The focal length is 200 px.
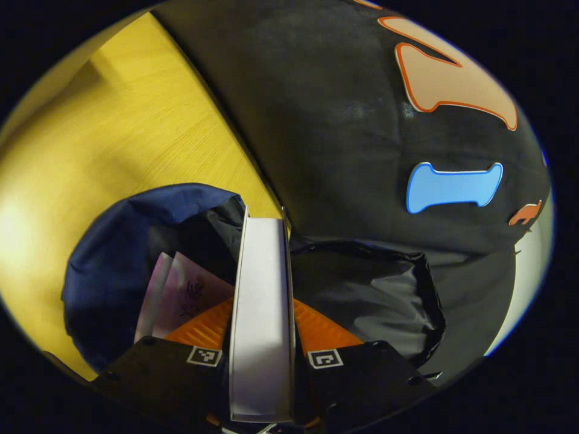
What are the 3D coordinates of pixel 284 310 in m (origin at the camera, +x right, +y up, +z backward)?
(-0.001, -0.067, -0.110)

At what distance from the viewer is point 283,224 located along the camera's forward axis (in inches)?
6.69

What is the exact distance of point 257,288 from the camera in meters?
0.120

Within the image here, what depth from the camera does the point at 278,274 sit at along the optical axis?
0.430 feet

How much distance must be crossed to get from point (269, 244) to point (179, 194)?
108 mm

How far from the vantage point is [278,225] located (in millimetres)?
170

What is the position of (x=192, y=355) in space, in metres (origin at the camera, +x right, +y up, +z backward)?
(-0.040, -0.070, -0.056)

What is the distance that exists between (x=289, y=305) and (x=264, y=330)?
0.080ft

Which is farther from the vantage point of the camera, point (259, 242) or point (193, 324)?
point (259, 242)

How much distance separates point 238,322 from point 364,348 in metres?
0.075

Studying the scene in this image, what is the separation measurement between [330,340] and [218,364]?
0.195ft

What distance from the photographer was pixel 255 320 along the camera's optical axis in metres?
0.101

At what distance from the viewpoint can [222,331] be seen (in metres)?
0.086

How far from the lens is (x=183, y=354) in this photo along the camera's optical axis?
0.179 ft

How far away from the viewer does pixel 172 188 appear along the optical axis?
162mm

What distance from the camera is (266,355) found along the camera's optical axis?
83 millimetres

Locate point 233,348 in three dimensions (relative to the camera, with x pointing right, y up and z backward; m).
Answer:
(-0.028, -0.084, -0.080)

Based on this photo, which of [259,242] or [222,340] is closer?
[222,340]

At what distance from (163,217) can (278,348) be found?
0.574 feet

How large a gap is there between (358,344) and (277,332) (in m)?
0.049
